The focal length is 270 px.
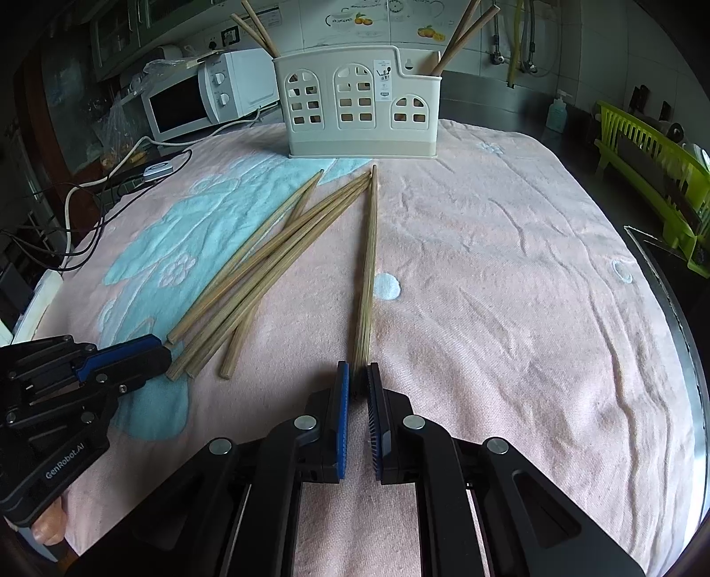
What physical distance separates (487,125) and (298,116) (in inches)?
19.25

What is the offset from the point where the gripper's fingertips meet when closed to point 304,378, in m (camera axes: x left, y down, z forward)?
(0.026, 0.002, 0.004)

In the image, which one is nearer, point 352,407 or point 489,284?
point 352,407

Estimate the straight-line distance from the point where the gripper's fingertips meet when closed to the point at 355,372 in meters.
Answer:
0.003

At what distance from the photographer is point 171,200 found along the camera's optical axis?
289 millimetres

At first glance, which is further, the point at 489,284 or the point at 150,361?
the point at 489,284

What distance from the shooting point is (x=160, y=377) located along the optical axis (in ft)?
0.44

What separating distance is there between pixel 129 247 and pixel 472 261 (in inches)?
13.66

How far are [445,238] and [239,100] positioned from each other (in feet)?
2.72

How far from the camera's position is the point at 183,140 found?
0.67 metres

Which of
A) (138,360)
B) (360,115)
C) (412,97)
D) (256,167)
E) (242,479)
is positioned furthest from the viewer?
(256,167)

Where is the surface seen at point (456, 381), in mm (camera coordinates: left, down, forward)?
(-50, 39, 123)

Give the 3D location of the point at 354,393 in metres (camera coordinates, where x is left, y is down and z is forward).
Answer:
(0.000, 0.044, 0.125)

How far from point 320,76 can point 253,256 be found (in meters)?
0.23

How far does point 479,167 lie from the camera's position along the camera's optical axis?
10.92 inches

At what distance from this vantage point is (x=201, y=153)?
16.72 inches

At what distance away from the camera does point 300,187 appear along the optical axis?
25.2 centimetres

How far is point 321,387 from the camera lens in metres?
0.13

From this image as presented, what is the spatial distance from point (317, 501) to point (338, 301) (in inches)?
4.32

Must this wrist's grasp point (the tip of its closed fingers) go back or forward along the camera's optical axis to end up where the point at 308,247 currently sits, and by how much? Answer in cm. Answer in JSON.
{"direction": "forward", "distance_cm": 6.7}

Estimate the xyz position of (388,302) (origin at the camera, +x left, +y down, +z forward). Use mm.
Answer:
(-20, 0, 158)

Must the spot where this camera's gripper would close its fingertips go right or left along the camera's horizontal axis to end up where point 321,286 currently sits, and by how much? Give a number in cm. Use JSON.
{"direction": "left", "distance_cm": 2.1}

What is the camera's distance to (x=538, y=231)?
0.19 m

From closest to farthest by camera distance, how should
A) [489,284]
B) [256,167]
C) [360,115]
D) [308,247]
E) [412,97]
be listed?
[489,284] → [308,247] → [412,97] → [360,115] → [256,167]

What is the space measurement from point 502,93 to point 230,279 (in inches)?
44.13

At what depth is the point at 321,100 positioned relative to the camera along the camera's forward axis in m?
0.26

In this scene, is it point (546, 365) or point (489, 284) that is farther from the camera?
point (489, 284)
